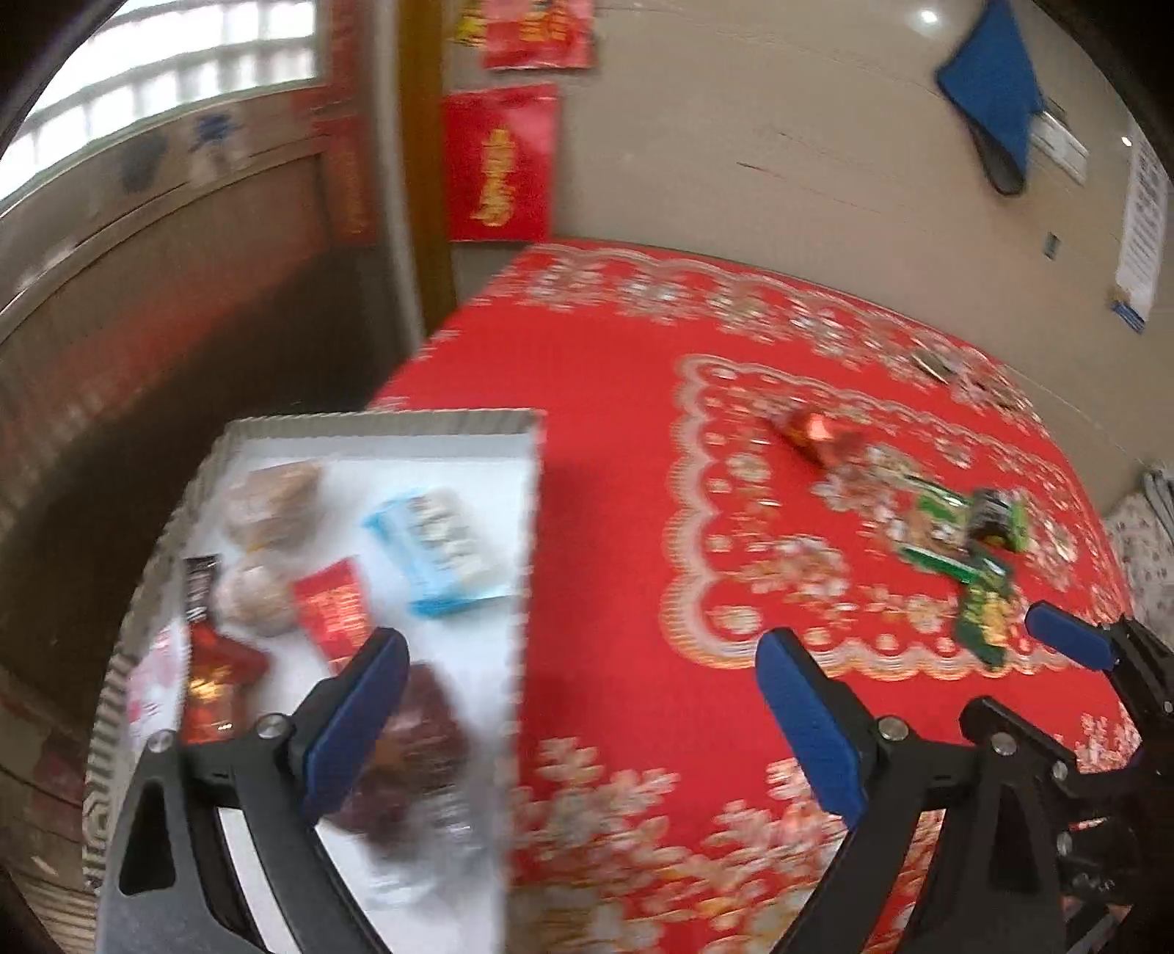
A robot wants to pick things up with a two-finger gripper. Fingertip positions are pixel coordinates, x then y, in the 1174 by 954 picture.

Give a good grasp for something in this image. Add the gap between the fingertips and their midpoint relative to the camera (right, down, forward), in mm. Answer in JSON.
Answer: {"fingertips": [[781, 409], [834, 496]], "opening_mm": 88, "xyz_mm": [158, -39, 285]}

